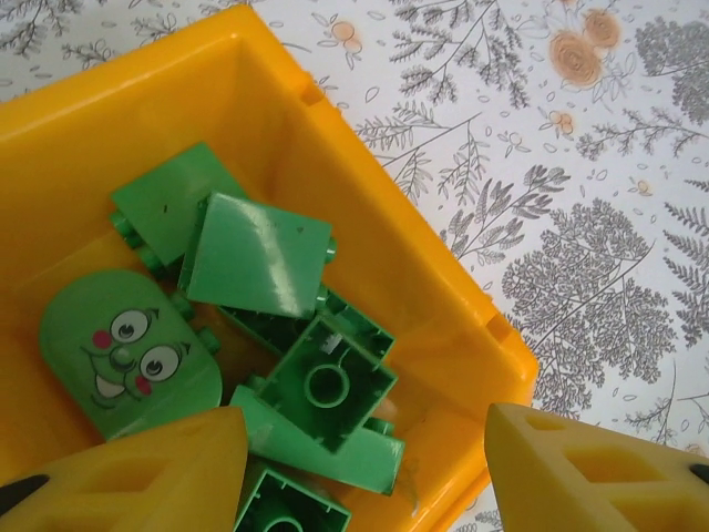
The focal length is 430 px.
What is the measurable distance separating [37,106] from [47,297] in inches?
3.05

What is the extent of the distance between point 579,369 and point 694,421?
79mm

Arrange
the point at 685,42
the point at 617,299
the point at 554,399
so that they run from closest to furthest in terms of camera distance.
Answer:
the point at 554,399 → the point at 617,299 → the point at 685,42

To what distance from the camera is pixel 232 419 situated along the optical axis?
8.5 cm

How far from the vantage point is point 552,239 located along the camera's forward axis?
0.238 metres

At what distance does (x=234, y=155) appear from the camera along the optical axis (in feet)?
0.548

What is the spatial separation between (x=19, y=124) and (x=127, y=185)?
0.045m

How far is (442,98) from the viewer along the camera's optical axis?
23.9 cm

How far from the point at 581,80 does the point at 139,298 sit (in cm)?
28.7

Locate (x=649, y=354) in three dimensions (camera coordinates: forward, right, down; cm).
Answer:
(23.9, 16.3, 4.9)

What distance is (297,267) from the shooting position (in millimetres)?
133

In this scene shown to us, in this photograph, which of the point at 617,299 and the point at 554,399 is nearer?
the point at 554,399

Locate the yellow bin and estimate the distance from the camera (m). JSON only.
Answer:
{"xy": [443, 278], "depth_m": 0.124}

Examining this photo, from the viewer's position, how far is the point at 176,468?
0.216 feet

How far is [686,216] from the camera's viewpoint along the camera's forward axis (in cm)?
27.5

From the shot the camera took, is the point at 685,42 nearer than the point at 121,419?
No

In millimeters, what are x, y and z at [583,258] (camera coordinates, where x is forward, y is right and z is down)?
(242, 127, -4)

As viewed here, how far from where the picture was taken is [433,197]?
0.729 ft
